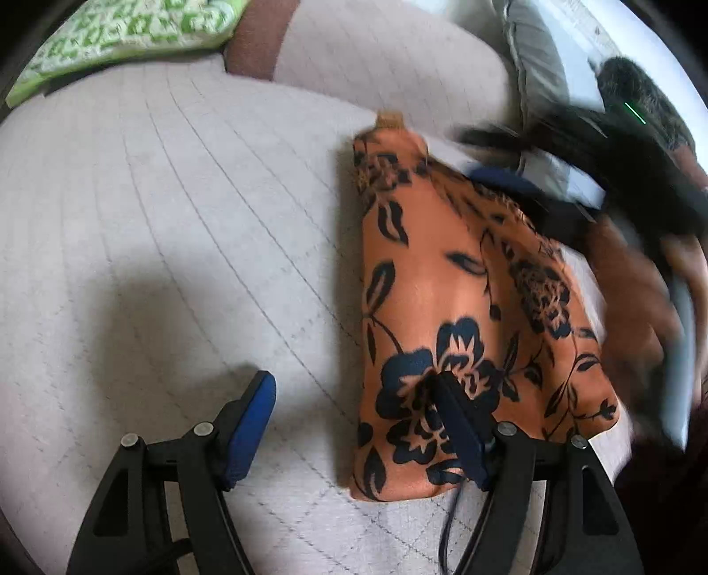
the orange floral-print garment at <460, 309> z distance from camera: 0.124 m.
closer one (the point at <151, 335>, the pale quilted cushion at <176, 220>): The point at <151, 335>.
Distance (the pale quilted cushion at <176, 220>, the orange floral-print garment at <460, 309>): 0.172 m.
point-to-point distance the point at <374, 147>–the point at <491, 132>: 0.086 m.
distance from camera to the point at <491, 132>: 0.130 m.
how much farther the point at <374, 147> is than the point at <458, 296>: 0.050 m.
depth at the point at <189, 164>: 0.156 m.
